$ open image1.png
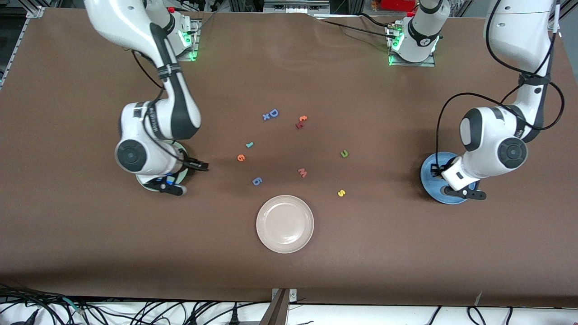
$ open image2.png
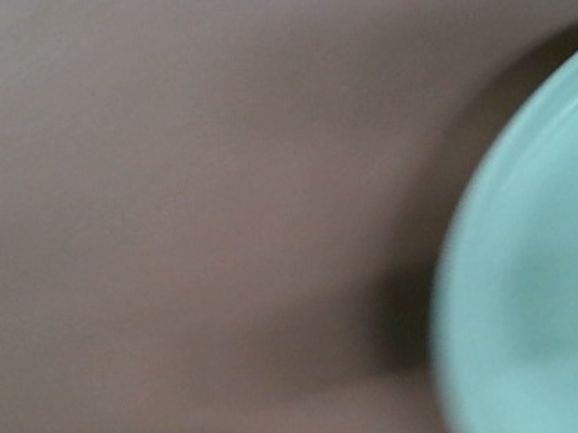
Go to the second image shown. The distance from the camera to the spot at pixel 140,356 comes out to 24.6 cm.
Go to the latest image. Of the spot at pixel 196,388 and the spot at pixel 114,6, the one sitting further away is the spot at pixel 196,388.
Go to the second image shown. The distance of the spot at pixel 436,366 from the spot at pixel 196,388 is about 8.7 cm.
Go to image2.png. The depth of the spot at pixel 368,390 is 24.9 cm.
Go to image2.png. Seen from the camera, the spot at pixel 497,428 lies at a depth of 23.1 cm.
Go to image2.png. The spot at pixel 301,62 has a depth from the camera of 21.9 cm.
